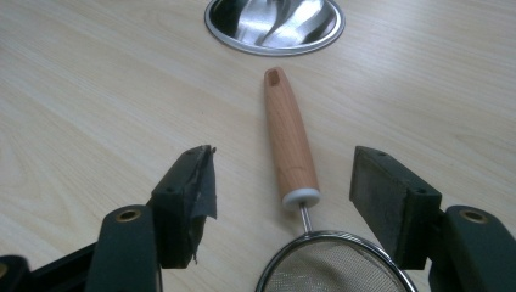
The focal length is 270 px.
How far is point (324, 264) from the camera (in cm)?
13.6
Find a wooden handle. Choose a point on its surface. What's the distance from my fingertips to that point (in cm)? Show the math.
Where the fingertips would meet: pixel (278, 161), depth ≈ 11.2 cm
Wooden handle: pixel (291, 142), depth ≈ 15.6 cm
Forward = object depth - fingertip depth = 15.6 - 11.2 = 4.4 cm
Right of the fingertips ≈ 1.1 cm
Down from the fingertips ≈ -0.8 cm
Total distance = √(forward² + right² + down²) = √(4.4² + 1.1² + (-0.8)²) = 4.6 cm
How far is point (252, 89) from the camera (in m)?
0.215
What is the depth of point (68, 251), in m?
0.143
